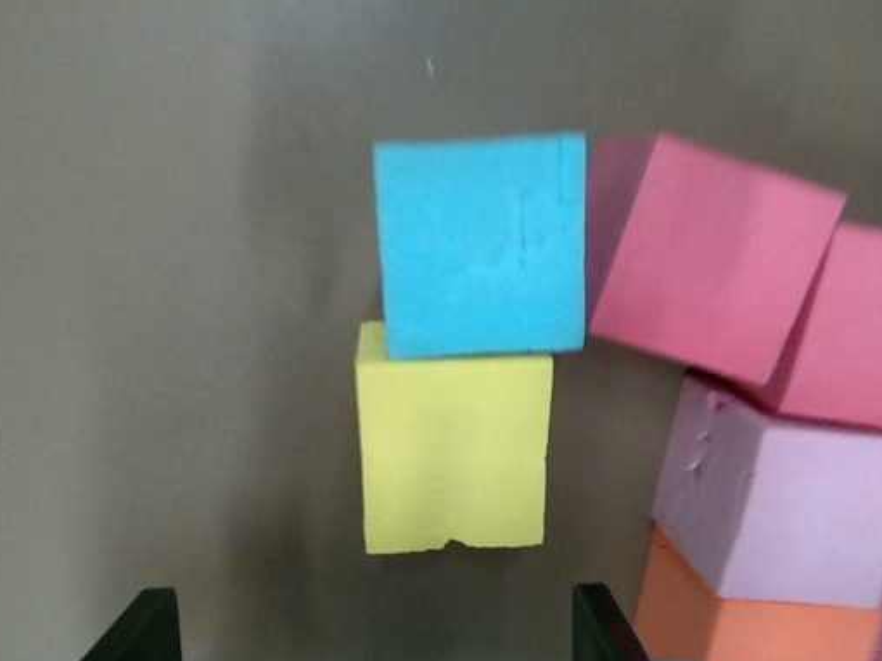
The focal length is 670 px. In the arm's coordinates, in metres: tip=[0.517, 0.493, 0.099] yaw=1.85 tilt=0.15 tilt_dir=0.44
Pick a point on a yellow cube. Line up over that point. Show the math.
Yellow cube: pixel (452, 457)
Going straight down, the gripper lands at: (380, 519)
Error right in the image: about 0.021 m
Error up in the image: about 0.020 m
Image right, in the arm's axes = (cos(yaw), sin(yaw)) = (cos(1.85), sin(1.85)) = (-0.276, 0.961)
Image up, in the arm's axes = (-sin(yaw), cos(yaw)) = (-0.961, -0.276)
Move = error right * image right + error up * image up = 0.021 * (-0.276, 0.961) + 0.020 * (-0.961, -0.276) = (-0.025, 0.015) m
Target = tip + move = (0.517, 0.493) + (-0.025, 0.015) = (0.492, 0.508) m
Distance to move = sqrt((-0.025)^2 + 0.015^2) = 0.029 m
Lined up before moving (within 0.02 m)? 0.029 >= 0.02, so no
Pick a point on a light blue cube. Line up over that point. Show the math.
Light blue cube: pixel (481, 243)
Going straight down, the gripper lands at: (380, 519)
Error right in the image: about 0.029 m
Error up in the image: about 0.081 m
Image right, in the arm's axes = (cos(yaw), sin(yaw)) = (cos(1.85), sin(1.85)) = (-0.276, 0.961)
Image up, in the arm's axes = (-sin(yaw), cos(yaw)) = (-0.961, -0.276)
Move = error right * image right + error up * image up = 0.029 * (-0.276, 0.961) + 0.081 * (-0.961, -0.276) = (-0.086, 0.006) m
Target = tip + move = (0.517, 0.493) + (-0.086, 0.006) = (0.431, 0.499) m
Distance to move = sqrt((-0.086)^2 + 0.006^2) = 0.086 m
Lined up before moving (within 0.02 m)? 0.086 >= 0.02, so no
